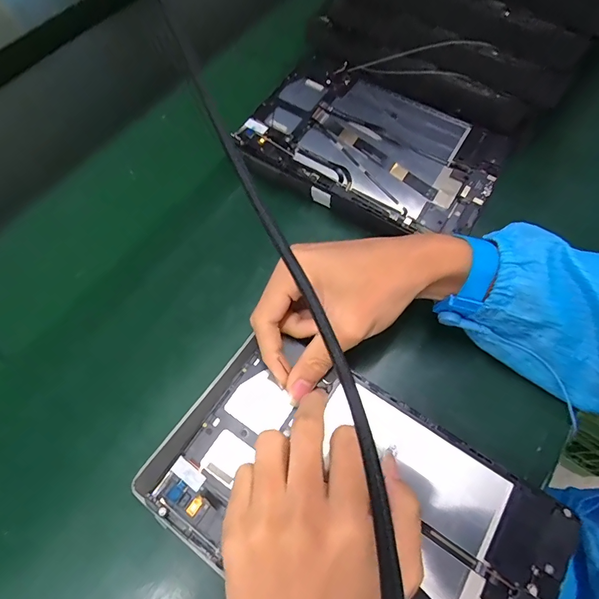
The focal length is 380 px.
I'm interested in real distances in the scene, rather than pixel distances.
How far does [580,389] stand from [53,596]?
40.2 centimetres

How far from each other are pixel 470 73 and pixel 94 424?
1.503 ft

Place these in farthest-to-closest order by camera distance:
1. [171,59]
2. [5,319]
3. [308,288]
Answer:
[171,59] → [5,319] → [308,288]

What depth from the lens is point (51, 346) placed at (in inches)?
13.11

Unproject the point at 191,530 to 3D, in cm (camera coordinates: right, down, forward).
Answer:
(-6.9, 14.8, 24.5)

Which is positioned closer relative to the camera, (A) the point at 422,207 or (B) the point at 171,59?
(A) the point at 422,207

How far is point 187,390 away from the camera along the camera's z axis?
0.308 m

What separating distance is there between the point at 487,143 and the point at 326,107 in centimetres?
16.3

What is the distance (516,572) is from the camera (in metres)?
0.236

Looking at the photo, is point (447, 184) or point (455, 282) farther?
point (447, 184)

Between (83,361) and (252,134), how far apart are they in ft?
0.855

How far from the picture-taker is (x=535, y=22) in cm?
31.6

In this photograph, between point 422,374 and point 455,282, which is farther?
point 422,374

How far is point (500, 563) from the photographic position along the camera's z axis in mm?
238

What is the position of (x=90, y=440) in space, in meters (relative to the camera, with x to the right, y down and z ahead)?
(-0.165, 0.111, 0.301)

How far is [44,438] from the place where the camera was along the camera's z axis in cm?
30.2

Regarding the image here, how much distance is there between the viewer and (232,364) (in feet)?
0.960

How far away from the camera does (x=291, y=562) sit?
186 mm

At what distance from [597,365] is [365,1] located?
0.388 metres

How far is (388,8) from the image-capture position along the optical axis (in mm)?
372

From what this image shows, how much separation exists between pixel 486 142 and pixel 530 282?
18.6 cm

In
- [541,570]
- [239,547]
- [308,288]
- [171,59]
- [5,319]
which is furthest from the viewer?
[171,59]

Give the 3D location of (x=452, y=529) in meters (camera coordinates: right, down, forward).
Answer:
(0.188, 0.284, 0.473)
